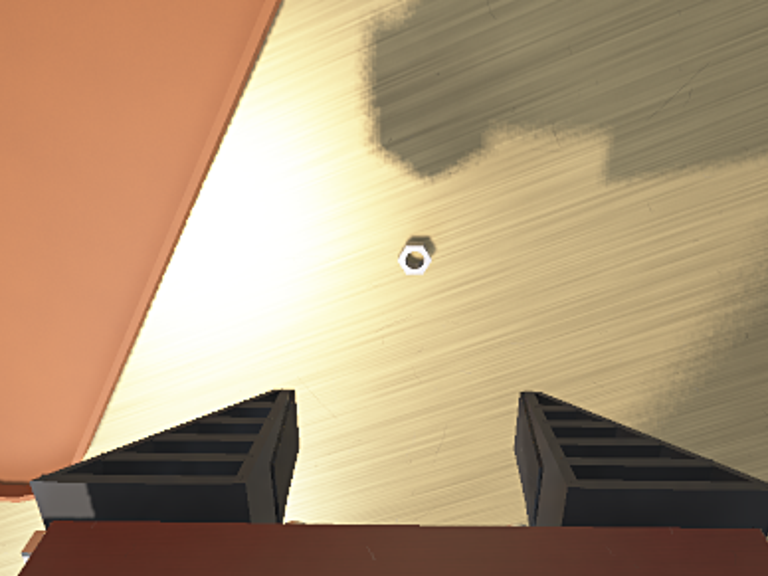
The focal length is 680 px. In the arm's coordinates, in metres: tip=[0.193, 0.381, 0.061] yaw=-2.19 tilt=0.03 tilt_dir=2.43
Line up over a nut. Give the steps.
Nut: pixel (414, 266)
Going straight down, the gripper lands at: (409, 259)
Offset right in the image ≈ 0.001 m
Offset up in the image ≈ -0.002 m
Image right, in the arm's axes = (cos(yaw), sin(yaw)) = (cos(-2.19), sin(-2.19)) = (-0.580, -0.814)
Image up, in the arm's axes = (-sin(yaw), cos(yaw)) = (0.814, -0.580)
Move = offset right × image right + offset up × image up = 0.001 × (-0.580, -0.814) + (-0.002) × (0.814, -0.580) = (-0.002, 0.000) m
New position = tip + move = (0.193, 0.381) + (-0.002, 0.000) = (0.191, 0.381) m
Distance to move = √((-0.002)² + 0.000²) = 0.002 m
Lined up to begin with (within 0.02 m)? 0.002 < 0.02, so yes
